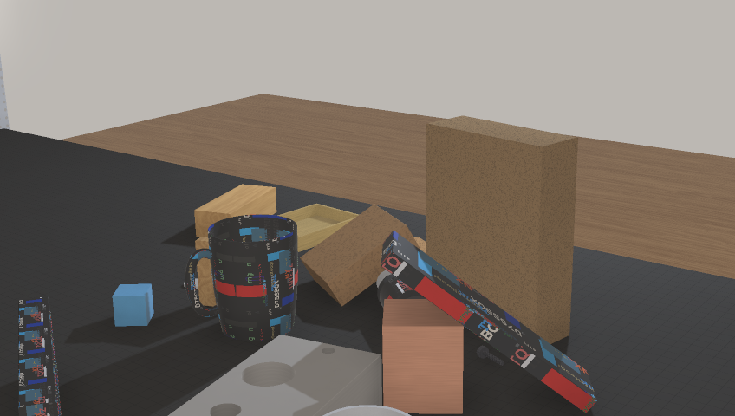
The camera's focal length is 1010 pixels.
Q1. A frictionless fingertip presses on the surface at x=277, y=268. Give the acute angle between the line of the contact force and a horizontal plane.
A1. 2°

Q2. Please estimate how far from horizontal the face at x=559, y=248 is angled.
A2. 90°

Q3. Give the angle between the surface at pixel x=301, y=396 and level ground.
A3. 0°

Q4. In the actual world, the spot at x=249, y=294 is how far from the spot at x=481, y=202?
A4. 9.9 inches

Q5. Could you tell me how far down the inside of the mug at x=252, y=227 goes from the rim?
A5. 4.1 inches

